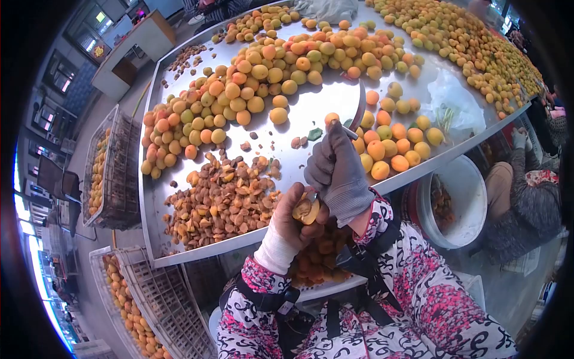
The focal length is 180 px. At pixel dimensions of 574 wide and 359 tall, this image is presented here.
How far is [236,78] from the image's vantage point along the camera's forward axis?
1.342 feet

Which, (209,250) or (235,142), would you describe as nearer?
(209,250)

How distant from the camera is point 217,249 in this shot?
37.3 cm

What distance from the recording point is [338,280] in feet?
1.705

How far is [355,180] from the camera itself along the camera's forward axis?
0.223 metres

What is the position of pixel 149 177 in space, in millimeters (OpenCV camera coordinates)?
(-524, -21, 505)

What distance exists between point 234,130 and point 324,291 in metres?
0.553

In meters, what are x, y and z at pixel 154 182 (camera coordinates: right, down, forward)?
(-0.498, -0.003, 0.513)

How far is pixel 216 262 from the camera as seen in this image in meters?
0.782

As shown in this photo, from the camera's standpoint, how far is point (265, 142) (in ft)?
1.531

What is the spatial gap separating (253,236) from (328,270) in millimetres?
299

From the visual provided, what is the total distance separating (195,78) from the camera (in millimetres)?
606

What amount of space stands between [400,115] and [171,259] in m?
0.748

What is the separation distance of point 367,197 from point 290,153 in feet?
0.854

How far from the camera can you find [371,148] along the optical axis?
14.69 inches

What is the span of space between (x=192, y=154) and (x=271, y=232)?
1.199 feet

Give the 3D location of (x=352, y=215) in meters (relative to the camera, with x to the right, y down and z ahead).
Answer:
(0.078, 0.043, 0.241)

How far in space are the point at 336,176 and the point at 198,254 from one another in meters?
0.362

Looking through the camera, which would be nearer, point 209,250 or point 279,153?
point 209,250

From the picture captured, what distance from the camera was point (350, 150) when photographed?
22.1 centimetres
